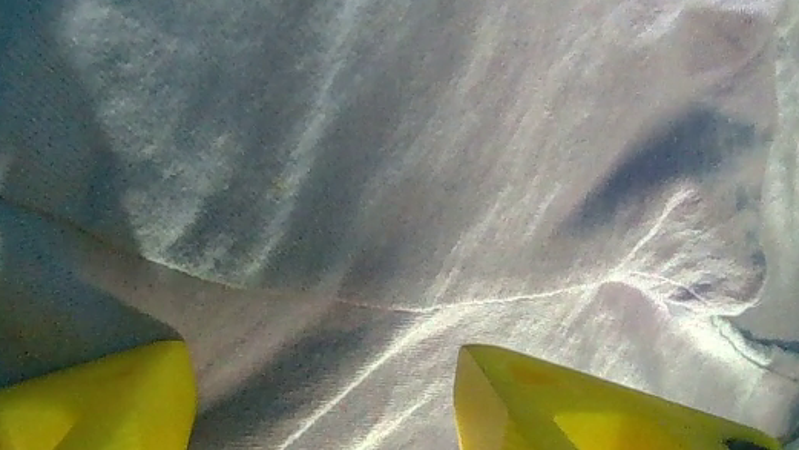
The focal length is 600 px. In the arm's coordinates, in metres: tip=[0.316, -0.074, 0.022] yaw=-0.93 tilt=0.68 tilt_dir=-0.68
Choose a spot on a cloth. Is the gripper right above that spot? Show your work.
Cloth: pixel (367, 82)
Spot straight below the gripper: (278, 339)
Error right in the picture ≈ 0.020 m
Error up in the picture ≈ 0.042 m
Picture right, in the arm's axes = (cos(yaw), sin(yaw)) = (cos(-0.93), sin(-0.93)) = (0.598, -0.802)
Picture up, in the arm's axes = (-sin(yaw), cos(yaw)) = (0.802, 0.598)
Move = error right · picture right + error up · picture up = 0.020 · (0.598, -0.802) + 0.042 · (0.802, 0.598) = (0.046, 0.009) m
Goal = tip + move = (0.316, -0.074) + (0.046, 0.009) = (0.362, -0.065) m
Distance to move = √(0.046² + 0.009²) = 0.047 m
Lined up (within 0.02 m)? 0.047 ≥ 0.02, so no
